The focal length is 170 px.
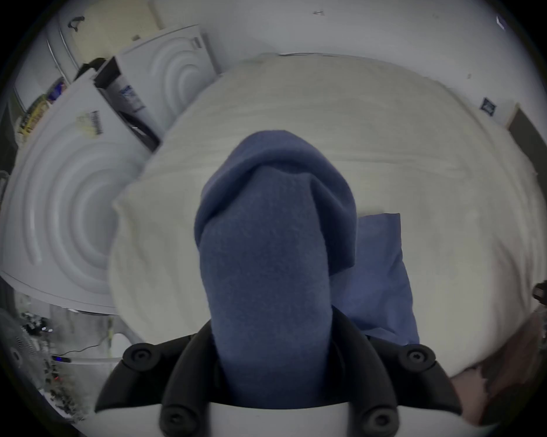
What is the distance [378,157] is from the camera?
0.211 m

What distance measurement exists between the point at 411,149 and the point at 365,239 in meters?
0.200

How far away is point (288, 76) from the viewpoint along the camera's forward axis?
0.372 m

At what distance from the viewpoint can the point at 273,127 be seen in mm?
276

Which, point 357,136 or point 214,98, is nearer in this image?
point 357,136

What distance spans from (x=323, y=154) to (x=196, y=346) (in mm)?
257

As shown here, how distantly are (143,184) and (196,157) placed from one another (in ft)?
0.498

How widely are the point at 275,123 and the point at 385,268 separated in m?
0.292

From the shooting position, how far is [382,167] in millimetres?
204

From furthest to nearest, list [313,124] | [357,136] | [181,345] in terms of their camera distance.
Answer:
[313,124], [357,136], [181,345]

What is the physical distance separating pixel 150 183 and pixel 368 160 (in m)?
0.417

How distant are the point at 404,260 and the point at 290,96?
384mm

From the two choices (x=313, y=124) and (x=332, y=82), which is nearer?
(x=313, y=124)

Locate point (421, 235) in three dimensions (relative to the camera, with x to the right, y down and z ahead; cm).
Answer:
(19.0, 2.2, 15.7)

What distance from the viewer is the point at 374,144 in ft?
0.728

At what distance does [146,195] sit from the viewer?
0.283 m

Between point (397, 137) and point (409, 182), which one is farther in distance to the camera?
point (397, 137)

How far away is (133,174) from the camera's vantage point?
38.0 cm

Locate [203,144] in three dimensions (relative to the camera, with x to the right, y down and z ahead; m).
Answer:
(-0.142, -0.151, 0.298)

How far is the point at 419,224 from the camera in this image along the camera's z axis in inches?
6.42

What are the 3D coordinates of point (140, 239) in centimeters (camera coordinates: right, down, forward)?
(-25.1, 3.9, 24.8)

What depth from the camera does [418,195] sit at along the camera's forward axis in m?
0.177

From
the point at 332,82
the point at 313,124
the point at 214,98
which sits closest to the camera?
the point at 313,124
